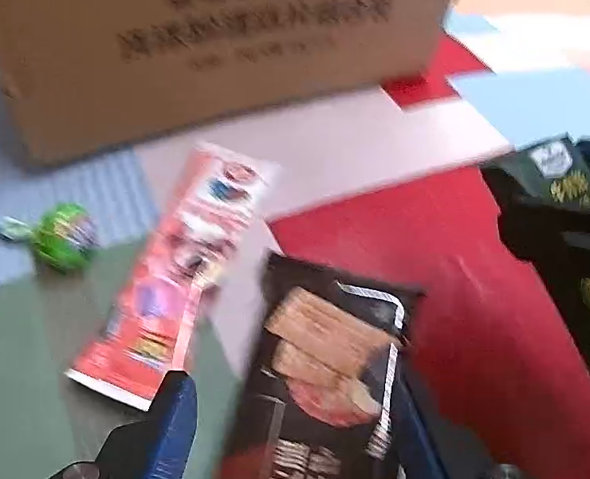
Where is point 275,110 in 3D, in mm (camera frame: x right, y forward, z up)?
(-10, 252, 68)

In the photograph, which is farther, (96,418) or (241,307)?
(241,307)

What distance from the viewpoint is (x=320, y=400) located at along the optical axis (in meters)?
0.145

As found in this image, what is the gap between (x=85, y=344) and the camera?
0.165 metres

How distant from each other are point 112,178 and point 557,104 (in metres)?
0.283

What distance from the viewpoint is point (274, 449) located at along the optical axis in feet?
0.444

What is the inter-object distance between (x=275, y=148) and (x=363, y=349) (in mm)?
116

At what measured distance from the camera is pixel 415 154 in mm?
242

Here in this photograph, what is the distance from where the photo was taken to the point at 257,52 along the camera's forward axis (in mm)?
215

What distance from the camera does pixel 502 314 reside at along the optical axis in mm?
187

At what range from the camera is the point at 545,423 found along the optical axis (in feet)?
0.519

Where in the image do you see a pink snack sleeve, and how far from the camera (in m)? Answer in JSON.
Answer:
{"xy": [174, 288], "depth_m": 0.171}

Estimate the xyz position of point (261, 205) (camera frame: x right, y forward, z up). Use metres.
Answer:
(-0.014, 0.212, 0.015)

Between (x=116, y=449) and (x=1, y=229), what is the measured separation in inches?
5.83

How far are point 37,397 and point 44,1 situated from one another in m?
0.144

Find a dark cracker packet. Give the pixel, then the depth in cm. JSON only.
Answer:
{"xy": [315, 441], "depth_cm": 13.7}

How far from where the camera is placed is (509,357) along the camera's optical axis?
0.175 metres

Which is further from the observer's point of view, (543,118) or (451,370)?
(543,118)

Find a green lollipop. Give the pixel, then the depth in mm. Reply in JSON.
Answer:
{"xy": [65, 239], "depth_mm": 170}

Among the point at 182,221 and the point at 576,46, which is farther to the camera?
the point at 576,46
